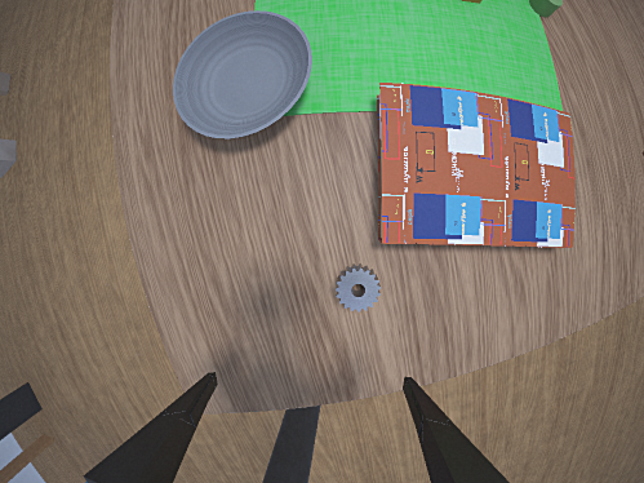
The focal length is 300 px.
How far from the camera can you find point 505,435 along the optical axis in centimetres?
94.5

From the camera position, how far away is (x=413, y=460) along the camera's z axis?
39.16 inches

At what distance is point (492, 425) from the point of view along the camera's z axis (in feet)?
3.100

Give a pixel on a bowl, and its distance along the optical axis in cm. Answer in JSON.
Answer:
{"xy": [241, 74], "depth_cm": 23.9}

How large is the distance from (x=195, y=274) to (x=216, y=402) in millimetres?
151

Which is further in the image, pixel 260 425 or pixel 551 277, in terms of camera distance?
pixel 260 425

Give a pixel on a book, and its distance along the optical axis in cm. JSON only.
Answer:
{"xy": [472, 169], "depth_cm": 20.7}

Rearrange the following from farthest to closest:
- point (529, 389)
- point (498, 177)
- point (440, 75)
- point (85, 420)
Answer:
1. point (85, 420)
2. point (529, 389)
3. point (440, 75)
4. point (498, 177)

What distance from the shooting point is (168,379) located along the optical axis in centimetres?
105.2

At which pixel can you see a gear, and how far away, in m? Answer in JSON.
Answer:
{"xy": [359, 295], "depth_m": 0.242}

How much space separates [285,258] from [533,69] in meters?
0.321

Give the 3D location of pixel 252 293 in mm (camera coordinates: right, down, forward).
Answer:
(-65, 48, 267)

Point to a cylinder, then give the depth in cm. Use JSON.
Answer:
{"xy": [543, 8], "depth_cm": 18.7}

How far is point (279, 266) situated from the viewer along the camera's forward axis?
26.2 centimetres

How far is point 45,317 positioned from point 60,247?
49.4cm

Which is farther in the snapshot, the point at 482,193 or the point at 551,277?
the point at 551,277

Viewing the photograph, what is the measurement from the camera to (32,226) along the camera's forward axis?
105.9 cm

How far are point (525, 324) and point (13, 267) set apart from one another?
7.614 feet

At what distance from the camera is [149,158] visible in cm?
26.2

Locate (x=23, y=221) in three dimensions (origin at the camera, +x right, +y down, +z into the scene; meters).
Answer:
(-1.698, -0.149, 1.066)

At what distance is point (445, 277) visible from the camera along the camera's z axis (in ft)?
0.816
